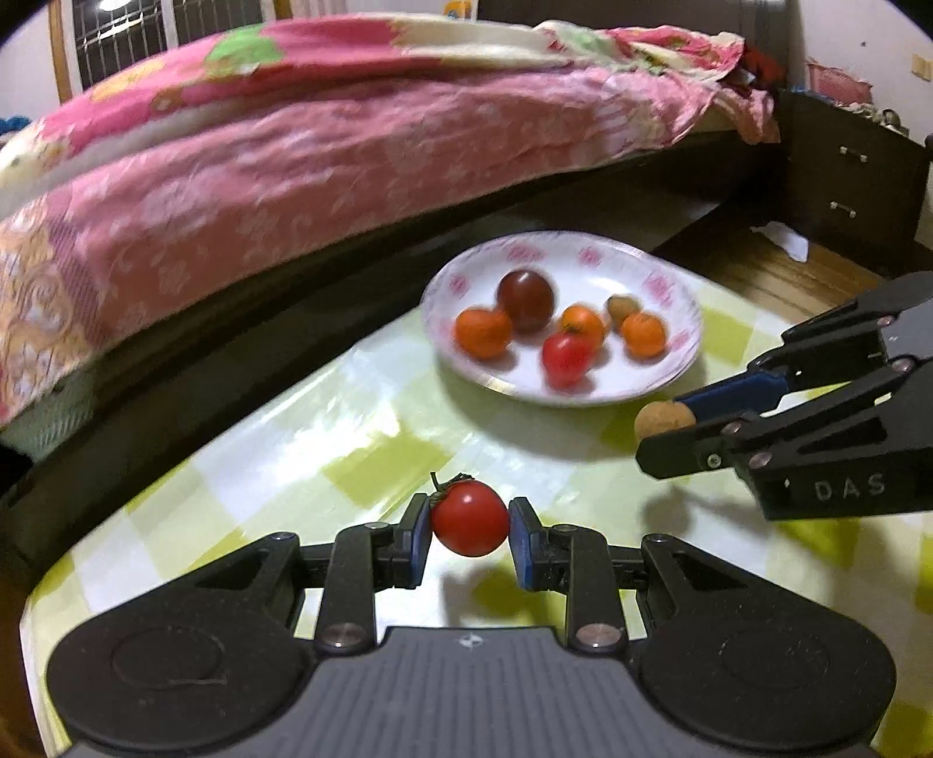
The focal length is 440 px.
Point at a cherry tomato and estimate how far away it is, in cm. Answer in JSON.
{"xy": [470, 518], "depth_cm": 13.9}
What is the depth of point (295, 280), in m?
0.261
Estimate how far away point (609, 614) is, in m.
0.065
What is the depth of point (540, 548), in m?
0.108
